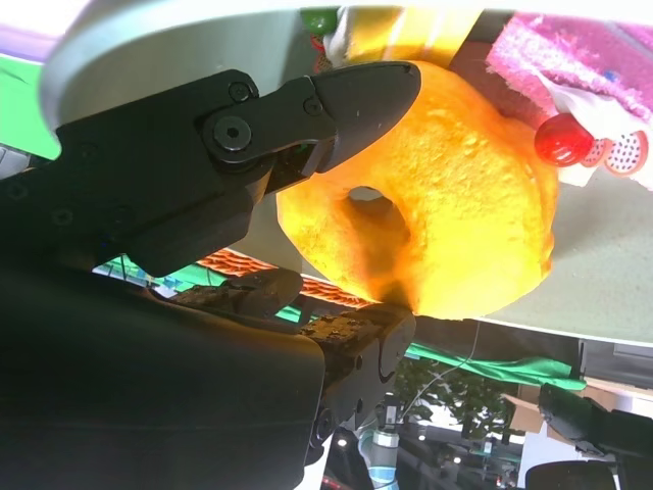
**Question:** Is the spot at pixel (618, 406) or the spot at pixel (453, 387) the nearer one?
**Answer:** the spot at pixel (618, 406)

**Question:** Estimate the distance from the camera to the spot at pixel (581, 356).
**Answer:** approx. 40.5 inches

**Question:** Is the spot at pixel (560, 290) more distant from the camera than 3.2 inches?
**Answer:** yes

